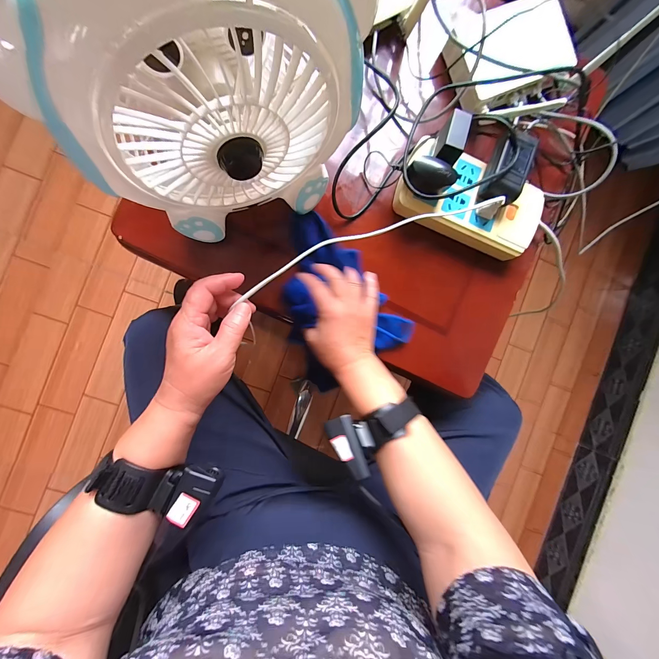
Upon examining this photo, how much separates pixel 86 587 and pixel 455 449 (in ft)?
1.80

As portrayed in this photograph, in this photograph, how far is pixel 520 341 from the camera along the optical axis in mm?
998

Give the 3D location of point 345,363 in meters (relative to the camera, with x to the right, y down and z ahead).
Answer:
(0.019, 0.041, 0.338)

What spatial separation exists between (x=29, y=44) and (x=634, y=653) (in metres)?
1.58

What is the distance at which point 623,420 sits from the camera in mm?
951

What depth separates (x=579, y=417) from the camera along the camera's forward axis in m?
1.04

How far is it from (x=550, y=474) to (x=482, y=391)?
32.63 inches

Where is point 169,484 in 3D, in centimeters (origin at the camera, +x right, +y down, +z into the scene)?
(-14.0, 13.6, 24.6)

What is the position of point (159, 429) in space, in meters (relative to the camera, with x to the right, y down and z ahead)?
(-0.144, 0.085, 0.237)

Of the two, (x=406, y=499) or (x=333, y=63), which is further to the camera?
(x=406, y=499)

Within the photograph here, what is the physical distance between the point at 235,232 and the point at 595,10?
115.3 cm

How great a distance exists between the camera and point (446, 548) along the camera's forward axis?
0.777ft

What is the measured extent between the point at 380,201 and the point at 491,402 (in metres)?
0.41

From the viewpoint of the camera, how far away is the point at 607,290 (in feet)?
3.46

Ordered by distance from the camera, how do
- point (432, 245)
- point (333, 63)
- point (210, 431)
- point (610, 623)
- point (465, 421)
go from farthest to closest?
1. point (610, 623)
2. point (465, 421)
3. point (432, 245)
4. point (210, 431)
5. point (333, 63)

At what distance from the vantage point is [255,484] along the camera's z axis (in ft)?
1.27

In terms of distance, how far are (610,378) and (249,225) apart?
132.6 cm

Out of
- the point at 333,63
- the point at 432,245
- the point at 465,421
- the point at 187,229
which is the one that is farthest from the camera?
the point at 465,421

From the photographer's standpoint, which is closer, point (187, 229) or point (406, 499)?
point (406, 499)

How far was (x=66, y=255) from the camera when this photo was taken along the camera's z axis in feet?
2.65

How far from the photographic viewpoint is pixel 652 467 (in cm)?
84.0

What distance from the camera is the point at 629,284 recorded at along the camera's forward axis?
3.425ft
